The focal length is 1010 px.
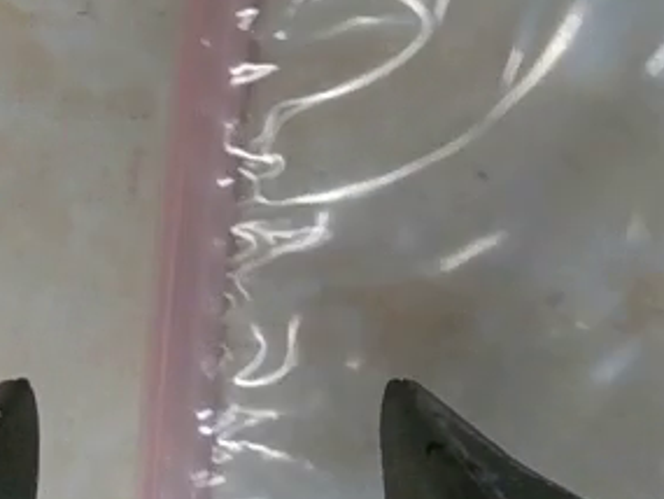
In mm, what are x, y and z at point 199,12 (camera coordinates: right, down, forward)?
(-29, -51, 215)

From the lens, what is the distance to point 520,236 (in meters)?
0.21

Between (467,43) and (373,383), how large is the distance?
72mm

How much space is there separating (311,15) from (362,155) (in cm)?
3.1

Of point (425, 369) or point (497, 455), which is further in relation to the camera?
point (425, 369)

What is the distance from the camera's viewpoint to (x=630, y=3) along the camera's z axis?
7.84 inches

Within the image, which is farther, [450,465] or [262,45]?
[262,45]

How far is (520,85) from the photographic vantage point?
8.03 inches

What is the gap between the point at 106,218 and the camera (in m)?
0.22

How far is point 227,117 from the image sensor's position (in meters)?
0.22

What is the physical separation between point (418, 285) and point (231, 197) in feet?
0.14

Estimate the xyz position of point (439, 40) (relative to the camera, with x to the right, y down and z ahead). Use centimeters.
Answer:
(2.1, -4.2, 20.6)

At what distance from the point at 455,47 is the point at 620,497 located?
0.10m

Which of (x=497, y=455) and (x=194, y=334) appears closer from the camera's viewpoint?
(x=497, y=455)

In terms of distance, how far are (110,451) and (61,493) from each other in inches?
0.65

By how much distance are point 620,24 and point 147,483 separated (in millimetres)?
139

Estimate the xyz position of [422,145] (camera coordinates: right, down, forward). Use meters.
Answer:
(0.018, -0.021, 0.208)

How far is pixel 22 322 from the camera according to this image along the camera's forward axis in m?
0.23

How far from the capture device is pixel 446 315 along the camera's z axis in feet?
0.69

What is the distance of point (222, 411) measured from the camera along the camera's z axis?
0.724 ft

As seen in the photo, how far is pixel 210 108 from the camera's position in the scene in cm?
21.7
